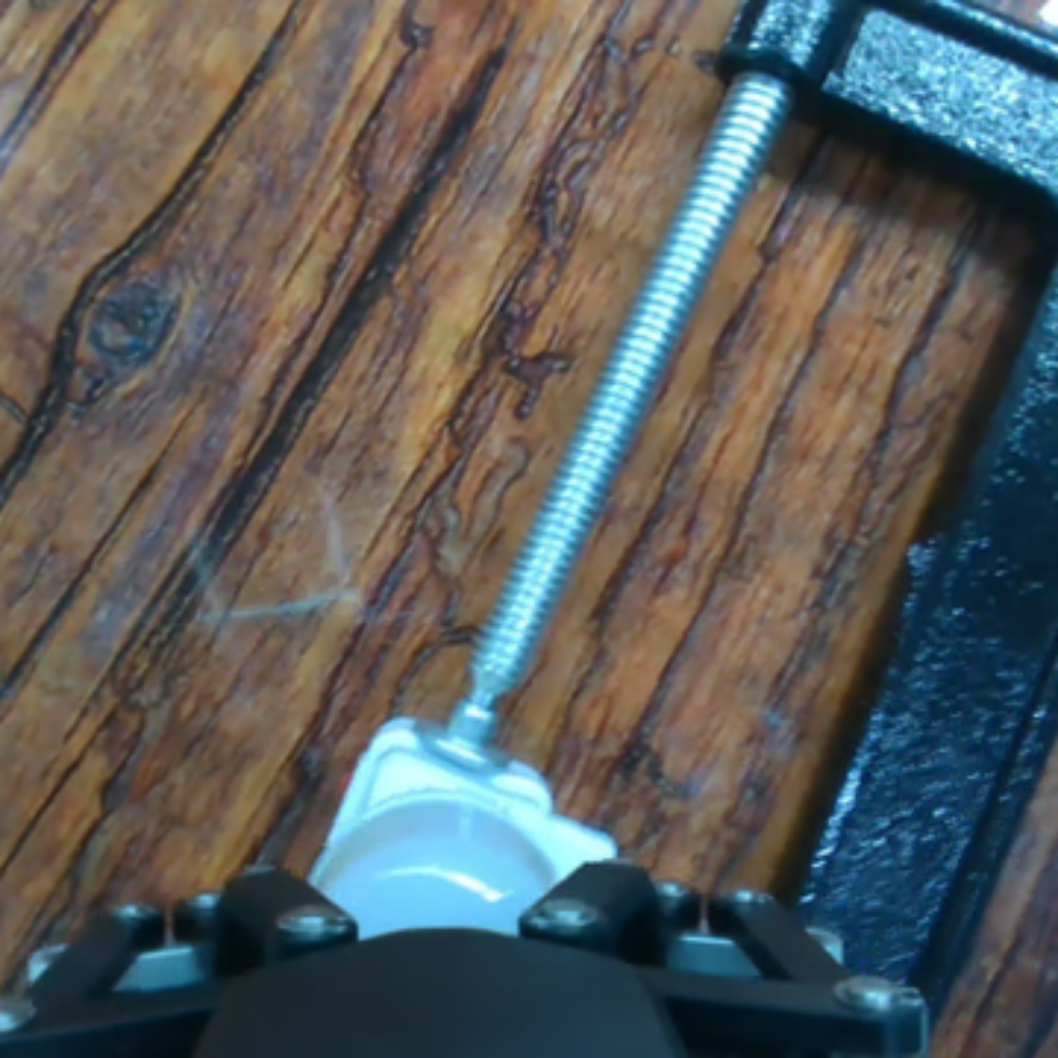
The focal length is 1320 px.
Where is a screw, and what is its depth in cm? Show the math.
Location: (759, 98)
Endpoints: (460, 742), (769, 78)
Size in pixels = √((769 - 460)² + (742 - 78)²) = 732 px
True size ≈ 17.1 cm
Depth = focal length · true size / size in pixels = 1320 · 17.1 / 732 = 30.8 cm
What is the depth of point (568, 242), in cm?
33.3
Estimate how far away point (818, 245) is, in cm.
33.3
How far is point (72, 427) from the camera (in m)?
0.333
